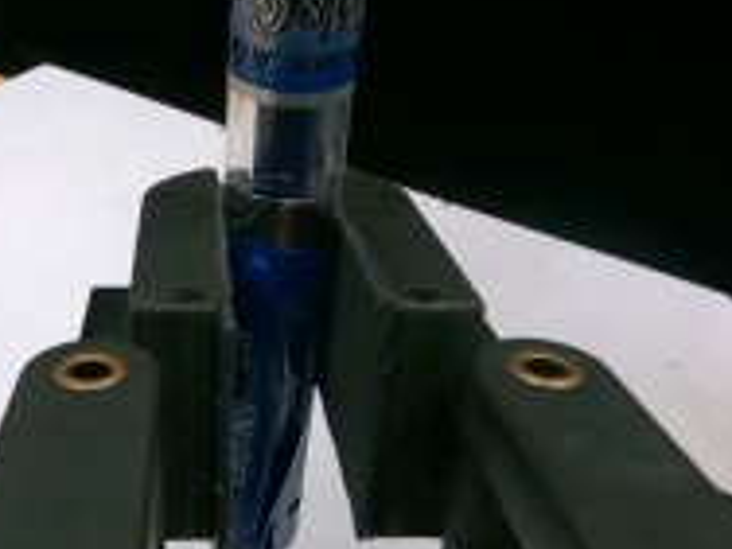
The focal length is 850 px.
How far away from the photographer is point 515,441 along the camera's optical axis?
0.071 m

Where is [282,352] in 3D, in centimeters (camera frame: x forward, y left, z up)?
(10.0, 1.0, -0.9)

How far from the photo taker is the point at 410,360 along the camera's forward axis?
0.085 m

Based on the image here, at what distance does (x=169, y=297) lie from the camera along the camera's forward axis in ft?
0.269

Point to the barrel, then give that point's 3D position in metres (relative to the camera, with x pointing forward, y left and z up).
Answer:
(297, 29), at (0.091, 0.007, 0.026)

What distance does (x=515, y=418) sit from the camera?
0.239ft

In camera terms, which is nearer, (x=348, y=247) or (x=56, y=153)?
(x=348, y=247)

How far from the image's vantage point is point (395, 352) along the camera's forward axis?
85 mm

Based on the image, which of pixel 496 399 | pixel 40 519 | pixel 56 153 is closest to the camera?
pixel 40 519

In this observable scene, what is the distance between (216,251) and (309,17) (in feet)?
0.088

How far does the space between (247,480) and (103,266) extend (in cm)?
24.6

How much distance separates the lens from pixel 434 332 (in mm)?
85

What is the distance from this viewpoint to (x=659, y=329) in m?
0.351

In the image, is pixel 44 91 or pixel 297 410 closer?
pixel 297 410

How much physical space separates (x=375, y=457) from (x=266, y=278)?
0.025 m

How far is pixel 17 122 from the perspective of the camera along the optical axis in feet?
1.373

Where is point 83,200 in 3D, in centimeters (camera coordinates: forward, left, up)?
(36.7, 12.7, 3.4)
